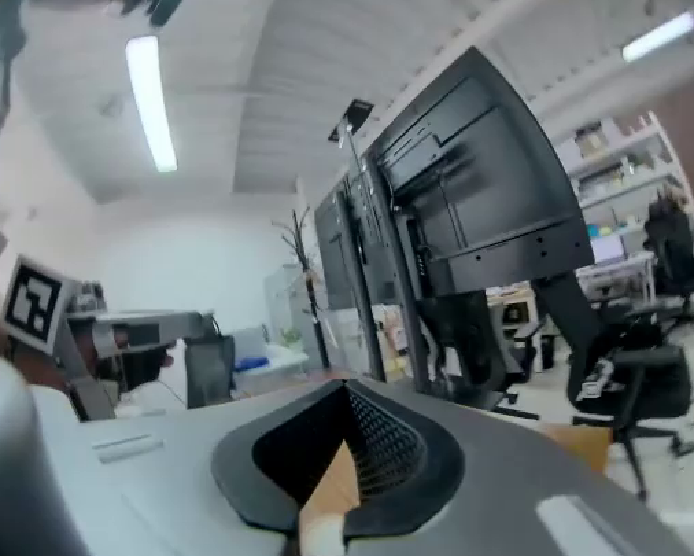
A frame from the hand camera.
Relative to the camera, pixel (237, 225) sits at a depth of 2.34m.
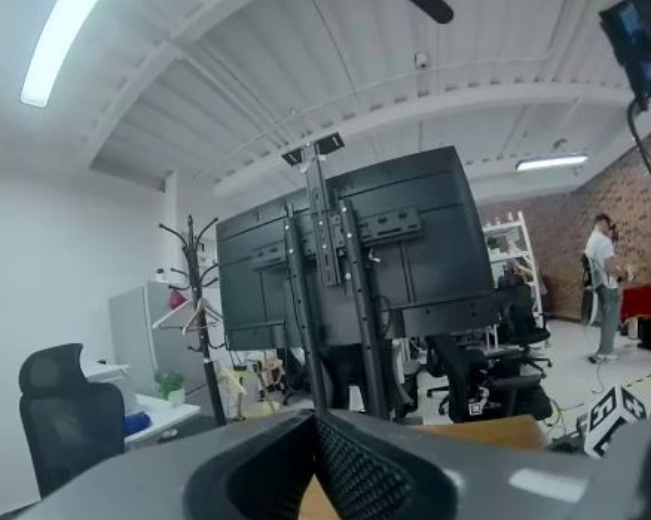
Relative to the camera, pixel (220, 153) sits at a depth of 2.32m.
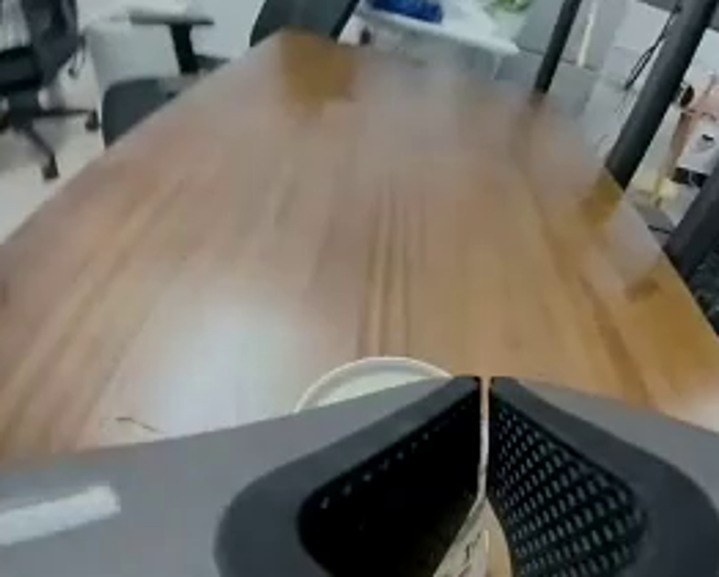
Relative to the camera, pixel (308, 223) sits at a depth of 0.35m.
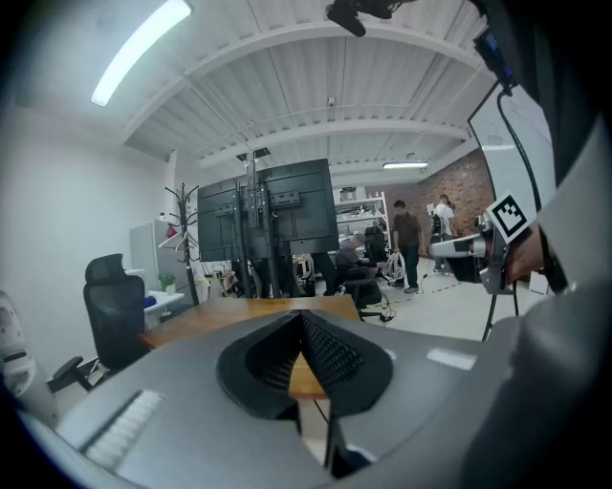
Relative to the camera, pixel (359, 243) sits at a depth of 2.22m.
